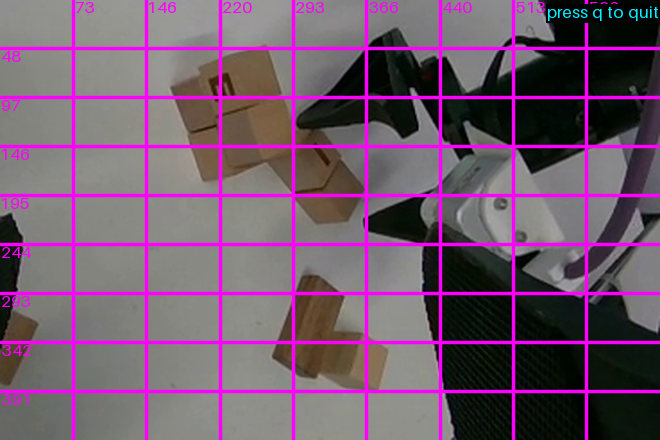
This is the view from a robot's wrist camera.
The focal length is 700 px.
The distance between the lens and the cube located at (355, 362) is four hundred forty-seven millimetres.
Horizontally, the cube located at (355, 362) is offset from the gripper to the right.
